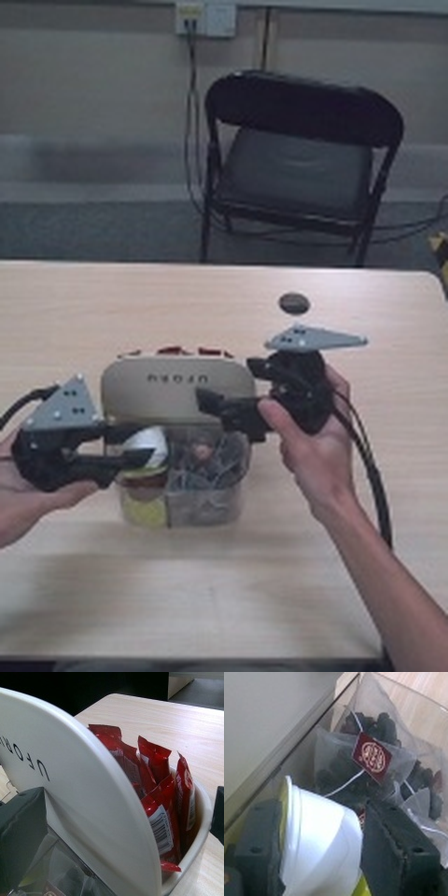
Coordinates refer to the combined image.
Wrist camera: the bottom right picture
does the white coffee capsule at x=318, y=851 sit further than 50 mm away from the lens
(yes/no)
Yes
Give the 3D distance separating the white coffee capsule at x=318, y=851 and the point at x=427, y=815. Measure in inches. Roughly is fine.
3 in
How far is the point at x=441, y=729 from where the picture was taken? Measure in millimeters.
186 mm
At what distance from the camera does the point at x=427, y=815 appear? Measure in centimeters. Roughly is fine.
16 cm
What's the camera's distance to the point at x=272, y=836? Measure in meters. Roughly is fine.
0.08 m
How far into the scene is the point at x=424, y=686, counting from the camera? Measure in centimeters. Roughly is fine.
43 cm
